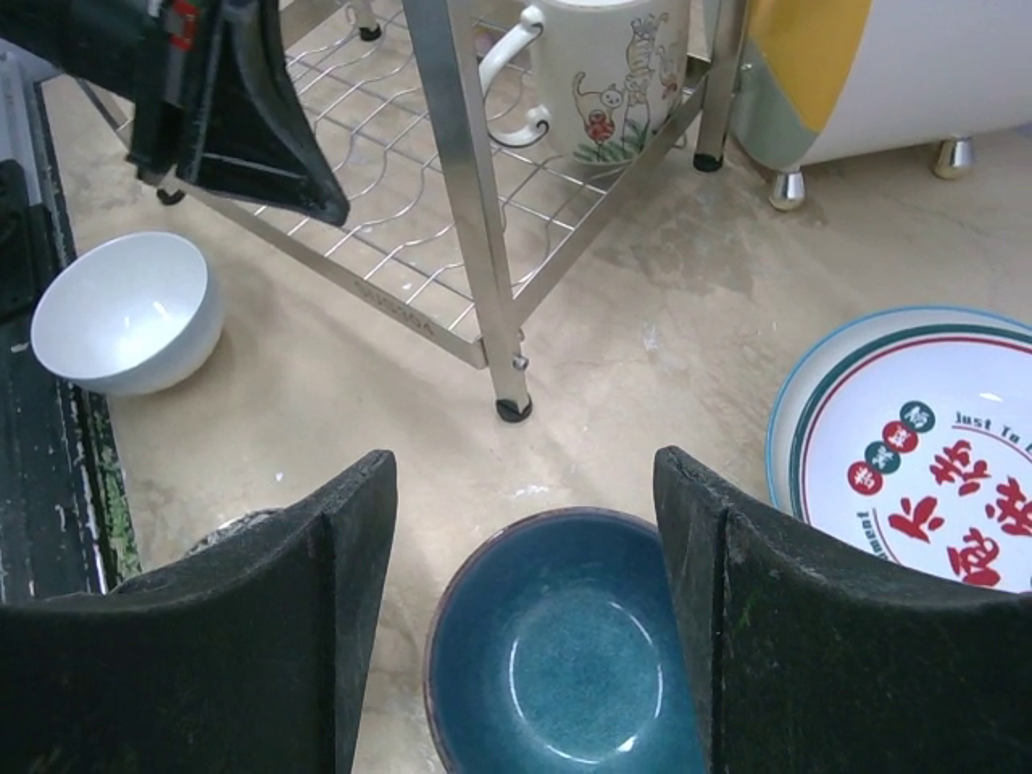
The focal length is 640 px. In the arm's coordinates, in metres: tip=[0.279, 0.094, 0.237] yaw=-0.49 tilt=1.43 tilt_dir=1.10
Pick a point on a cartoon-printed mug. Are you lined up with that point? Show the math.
Cartoon-printed mug: pixel (607, 57)
Spot straight below the gripper: (572, 632)
Offset right in the picture ≈ 0.038 m
Offset up in the picture ≈ 0.300 m
Picture right, in the arm's axes = (cos(yaw), sin(yaw)) = (cos(-0.49), sin(-0.49)) = (0.882, -0.471)
Picture up, in the arm's axes = (-sin(yaw), cos(yaw)) = (0.471, 0.882)
Move = offset right × picture right + offset up × picture up = 0.038 × (0.882, -0.471) + 0.300 × (0.471, 0.882) = (0.175, 0.247) m
Target = tip + move = (0.279, 0.094) + (0.175, 0.247) = (0.454, 0.341) m
Length of the move = √(0.175² + 0.247²) = 0.303 m
Lined up (within 0.02 m)? 0.303 ≥ 0.02, so no
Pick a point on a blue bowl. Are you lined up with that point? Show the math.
Blue bowl: pixel (557, 676)
Spot straight below the gripper: (572, 632)
Offset right in the picture ≈ -0.009 m
Offset up in the picture ≈ -0.022 m
Picture right, in the arm's axes = (cos(yaw), sin(yaw)) = (cos(-0.49), sin(-0.49)) = (0.882, -0.471)
Picture up, in the arm's axes = (-sin(yaw), cos(yaw)) = (0.471, 0.882)
Move = offset right × picture right + offset up × picture up = -0.009 × (0.882, -0.471) + (-0.022) × (0.471, 0.882) = (-0.018, -0.015) m
Target = tip + move = (0.279, 0.094) + (-0.018, -0.015) = (0.261, 0.079) m
Length of the move = √((-0.018)² + (-0.015)²) = 0.023 m
Lined up (within 0.02 m)? 0.023 ≥ 0.02, so no
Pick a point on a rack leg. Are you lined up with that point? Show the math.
Rack leg: pixel (492, 281)
Spot straight below the gripper: (572, 632)
Offset right in the picture ≈ -0.024 m
Offset up in the picture ≈ 0.129 m
Picture right, in the arm's axes = (cos(yaw), sin(yaw)) = (cos(-0.49), sin(-0.49)) = (0.882, -0.471)
Picture up, in the arm's axes = (-sin(yaw), cos(yaw)) = (0.471, 0.882)
Move = offset right × picture right + offset up × picture up = -0.024 × (0.882, -0.471) + 0.129 × (0.471, 0.882) = (0.040, 0.125) m
Target = tip + move = (0.279, 0.094) + (0.040, 0.125) = (0.319, 0.219) m
Length of the move = √(0.040² + 0.125²) = 0.131 m
Lined up (within 0.02 m)? 0.131 ≥ 0.02, so no
